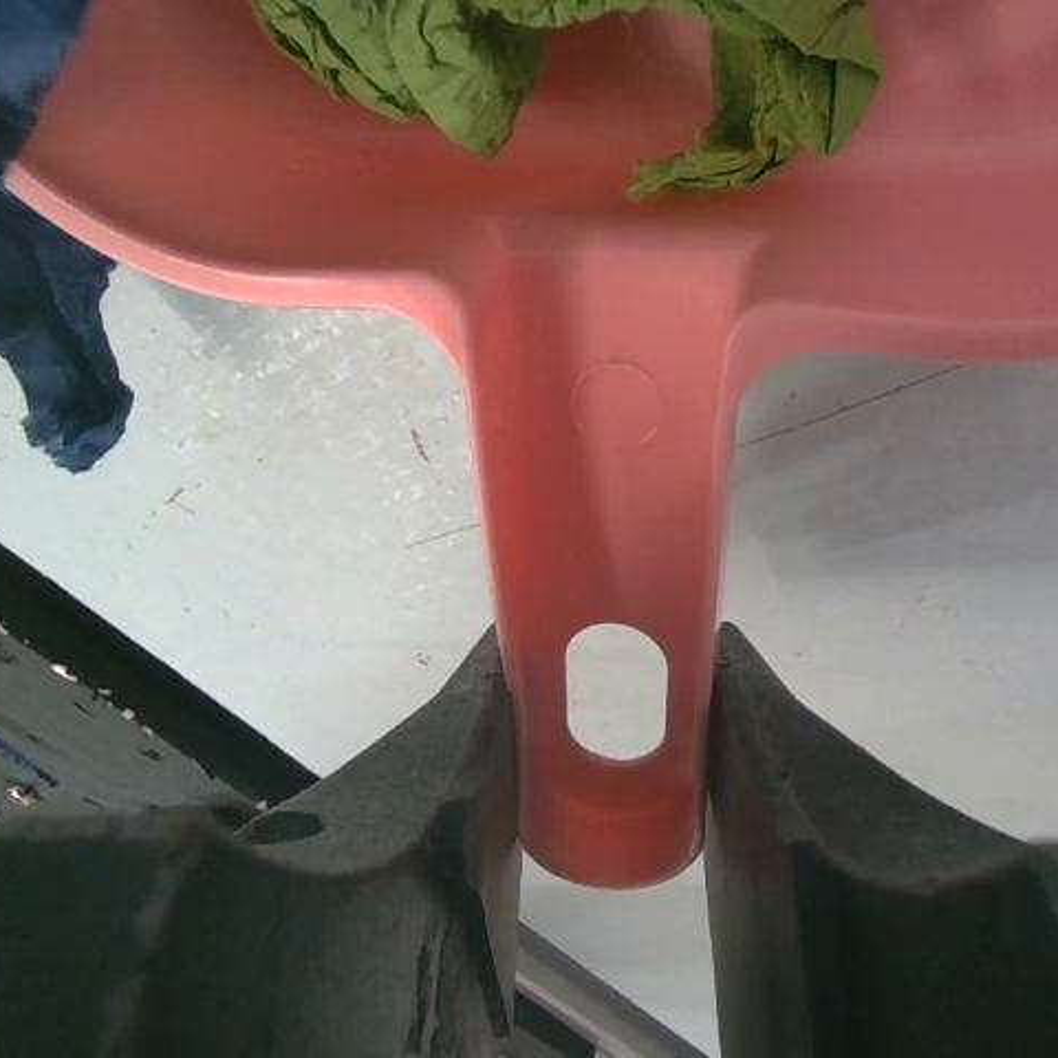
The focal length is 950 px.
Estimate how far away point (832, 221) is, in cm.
9.5
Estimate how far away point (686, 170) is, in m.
0.09
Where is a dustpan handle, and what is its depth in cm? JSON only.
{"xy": [591, 364], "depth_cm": 9.4}
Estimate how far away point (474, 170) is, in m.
0.10
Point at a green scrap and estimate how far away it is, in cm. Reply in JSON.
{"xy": [437, 60], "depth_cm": 8.4}
